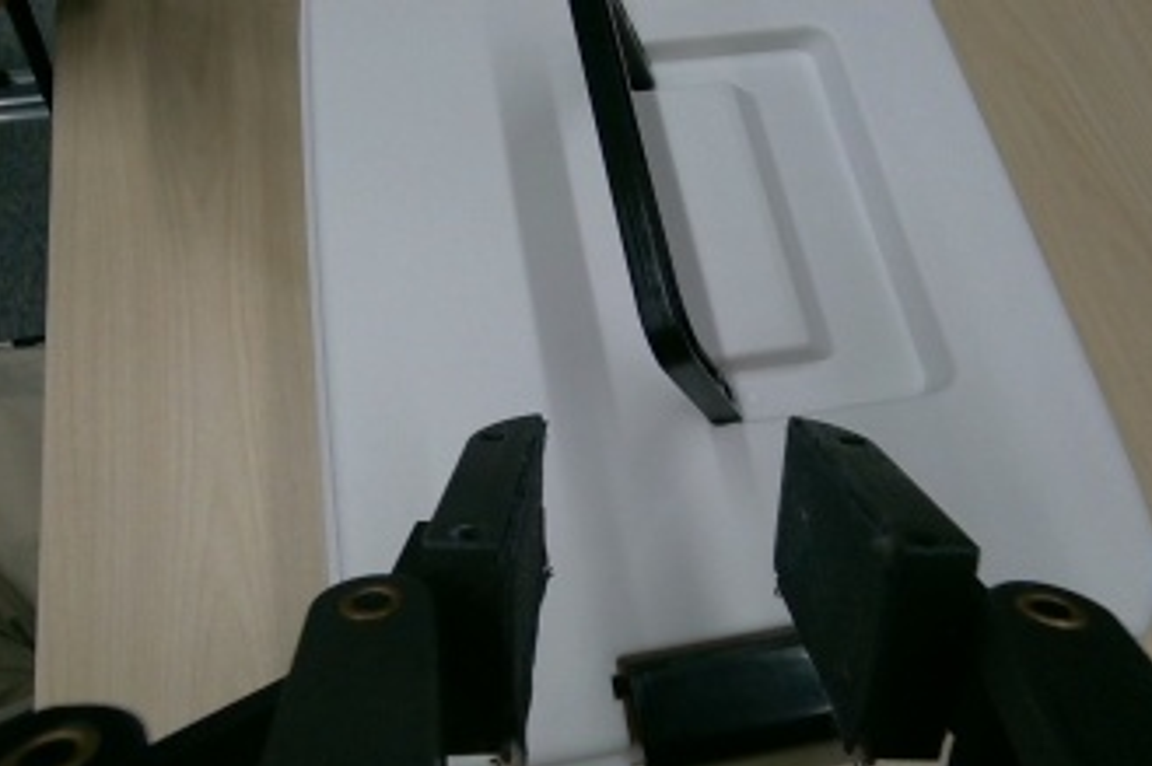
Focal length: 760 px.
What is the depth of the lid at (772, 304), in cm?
18.9
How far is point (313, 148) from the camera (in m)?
0.191
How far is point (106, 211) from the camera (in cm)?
35.1
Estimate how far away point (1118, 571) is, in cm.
16.5
